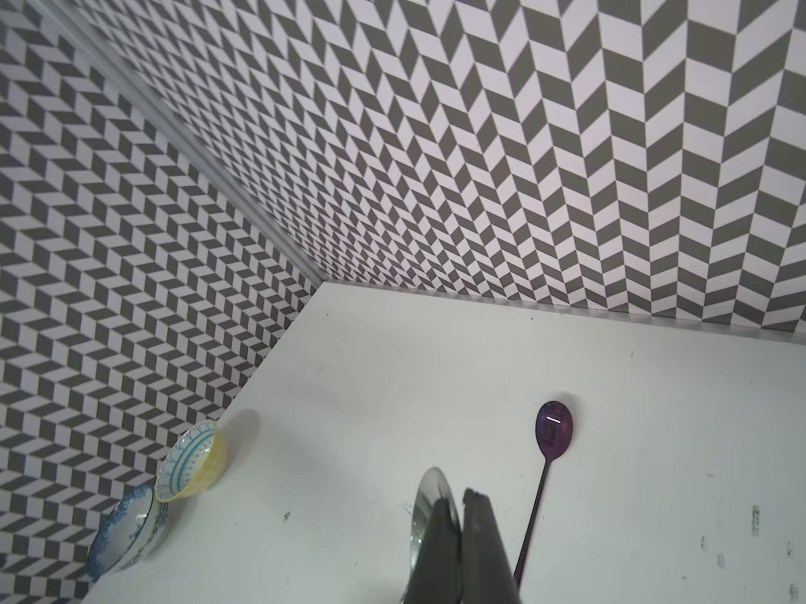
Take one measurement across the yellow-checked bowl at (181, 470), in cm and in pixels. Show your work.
Actual size ~ 14.7 cm
Edges: (156, 494), (224, 437)
Size in pixels = sqrt((224 - 156)**2 + (494 - 437)**2) = 89 px
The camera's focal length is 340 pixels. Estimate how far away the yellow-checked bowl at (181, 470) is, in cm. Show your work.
Distance = focal length * actual size / size in pixels = 340 * 14.7 / 89 = 56.2 cm
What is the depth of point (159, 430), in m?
0.66
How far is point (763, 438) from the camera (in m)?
0.24
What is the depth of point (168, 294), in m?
0.65
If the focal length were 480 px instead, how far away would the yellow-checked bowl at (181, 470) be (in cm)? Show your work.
Distance = focal length * actual size / size in pixels = 480 * 14.7 / 89 = 79.3 cm
